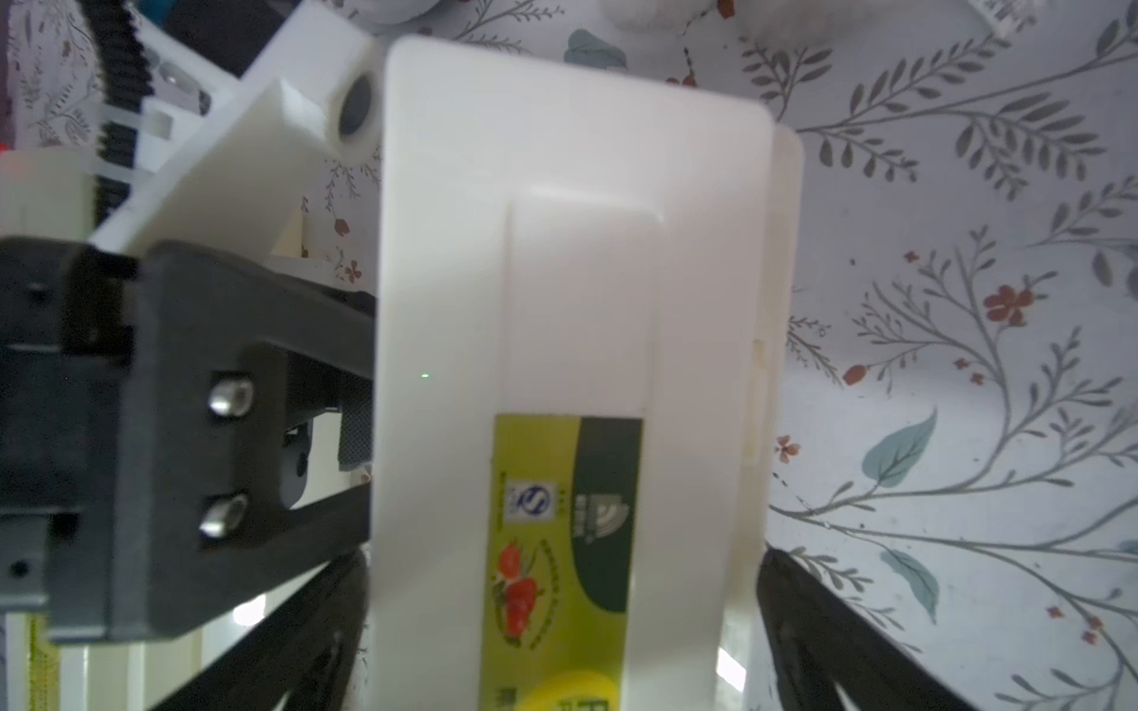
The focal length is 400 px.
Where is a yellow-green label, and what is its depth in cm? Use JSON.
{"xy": [566, 463], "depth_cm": 7.6}
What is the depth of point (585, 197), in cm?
7.1
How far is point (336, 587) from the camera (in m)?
0.082
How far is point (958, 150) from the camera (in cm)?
14.2
